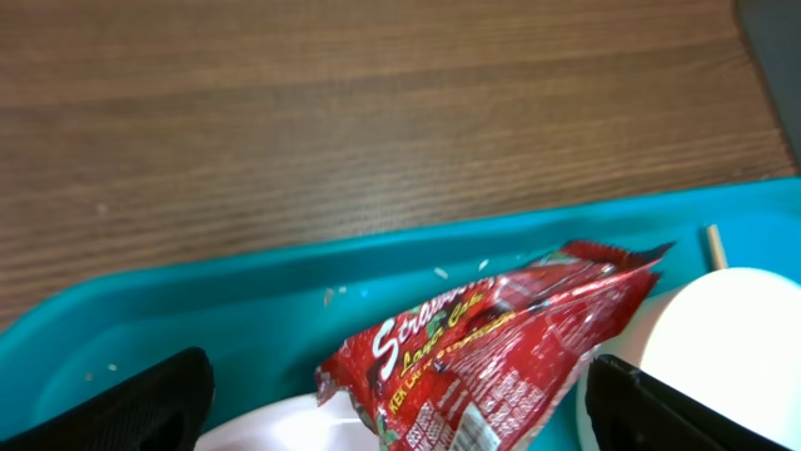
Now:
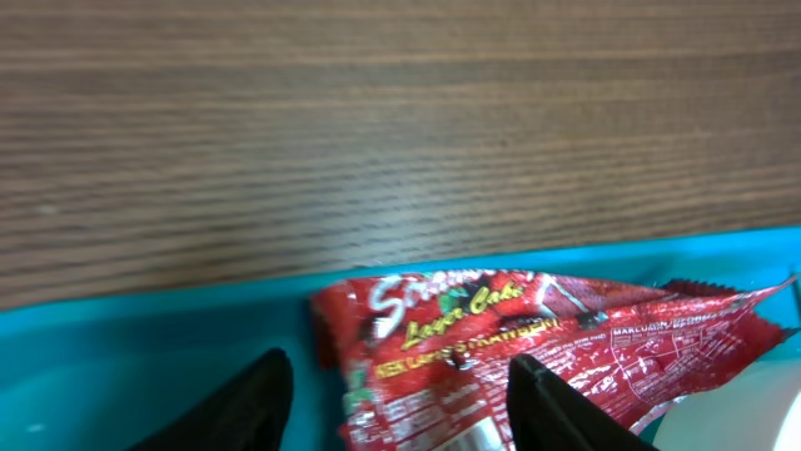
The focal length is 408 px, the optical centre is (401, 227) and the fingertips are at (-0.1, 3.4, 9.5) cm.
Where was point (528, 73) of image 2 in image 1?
[475, 78]
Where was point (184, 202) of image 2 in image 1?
[207, 196]
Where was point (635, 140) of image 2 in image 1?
[566, 127]
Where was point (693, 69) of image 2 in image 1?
[614, 66]
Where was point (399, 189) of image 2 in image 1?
[375, 177]
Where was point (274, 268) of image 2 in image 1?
[281, 243]
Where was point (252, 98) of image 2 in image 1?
[251, 112]
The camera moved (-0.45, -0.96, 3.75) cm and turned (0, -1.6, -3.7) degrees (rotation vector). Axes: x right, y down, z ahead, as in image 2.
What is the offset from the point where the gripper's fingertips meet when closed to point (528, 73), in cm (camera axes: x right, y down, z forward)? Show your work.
Match in image 1: (475, 78)
Lens distortion: small
With the camera's turn undone = (475, 78) rotated by (0, 1.6, 3.7) degrees = (496, 83)
Parallax in x = 496 - 528 = -32 px
Pixels from centre = 496 - 401 = 95 px
Depth = (focal length * move right - pixels from centre * move ahead) / parallax = (408 * (-0.45) - 95 * 3.75) / (-32) = (-183.6 - 356.25) / (-32) = -539.85 / (-32) = 16.9 cm
Right of the camera = (x - centre x) * depth / focal length = (528 - 401) * 16.9 / 408 = 5.3 cm
Down from the camera = (y - centre y) * depth / focal length = (73 - 227) * 16.9 / 408 = -6.4 cm
From the fingertips = (right, down, depth) - fingertips = (5.3, -6.4, 16.9) - (-0.1, 3.4, 9.5) = (5.4, -9.8, 7.4) cm
Would closing now pinch that exact spot? no
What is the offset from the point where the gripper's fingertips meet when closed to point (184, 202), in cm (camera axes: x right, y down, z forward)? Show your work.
Match in image 1: (207, 196)
Lens distortion: small
With the camera's turn undone = (207, 196) rotated by (0, 1.6, 3.7) degrees = (223, 184)
Parallax in x = 223 - 184 = 39 px
Pixels from centre = 223 - 401 = -178 px
Depth = (focal length * move right - pixels from centre * move ahead) / parallax = (408 * (-0.45) - (-178) * 3.75) / 39 = (-183.6 - (-667.5)) / 39 = 483.9 / 39 = 12.4 cm
Right of the camera = (x - centre x) * depth / focal length = (184 - 401) * 12.4 / 408 = -6.6 cm
Down from the camera = (y - centre y) * depth / focal length = (202 - 227) * 12.4 / 408 = -0.8 cm
From the fingertips = (right, down, depth) - fingertips = (-6.6, -0.8, 12.4) - (-0.1, 3.4, 9.5) = (-6.5, -4.2, 2.9) cm
Would closing now pinch that exact spot? no
